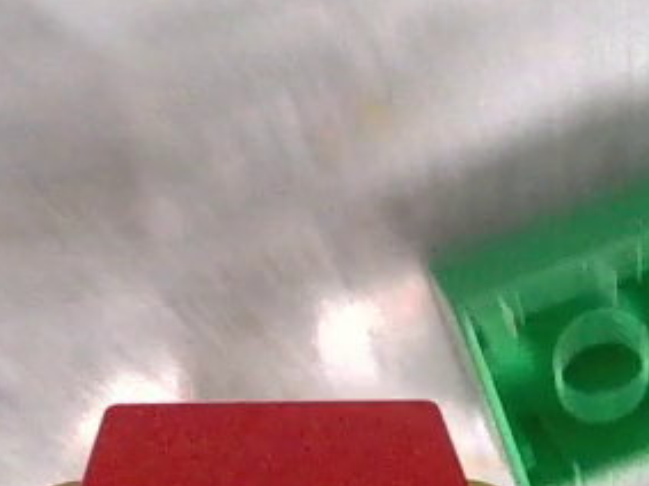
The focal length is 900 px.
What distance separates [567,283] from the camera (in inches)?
4.85

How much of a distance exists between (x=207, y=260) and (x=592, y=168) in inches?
2.33

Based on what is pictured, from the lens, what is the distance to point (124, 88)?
0.411 feet

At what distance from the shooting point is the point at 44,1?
4.72 inches

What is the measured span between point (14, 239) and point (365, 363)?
0.188 ft

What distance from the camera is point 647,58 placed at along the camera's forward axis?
0.434 feet

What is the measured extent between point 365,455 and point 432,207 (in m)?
0.07

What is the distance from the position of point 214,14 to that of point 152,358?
0.176ft

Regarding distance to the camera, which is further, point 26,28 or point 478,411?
point 478,411

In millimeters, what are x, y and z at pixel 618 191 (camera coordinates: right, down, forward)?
(44, -8, 139)

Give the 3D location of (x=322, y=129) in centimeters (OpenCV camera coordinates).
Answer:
(0.0, -1.7, 13.0)

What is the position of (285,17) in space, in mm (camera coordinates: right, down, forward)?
(-6, -32, 124)

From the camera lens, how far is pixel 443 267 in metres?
0.14

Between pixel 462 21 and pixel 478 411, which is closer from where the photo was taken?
pixel 462 21

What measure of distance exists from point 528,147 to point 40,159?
0.235ft

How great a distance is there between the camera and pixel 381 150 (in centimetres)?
13.2

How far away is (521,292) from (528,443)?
2.3cm

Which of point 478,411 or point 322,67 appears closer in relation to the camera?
point 322,67

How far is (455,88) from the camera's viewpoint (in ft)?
0.43

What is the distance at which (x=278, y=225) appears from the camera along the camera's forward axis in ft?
0.44

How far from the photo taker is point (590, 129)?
0.14 m
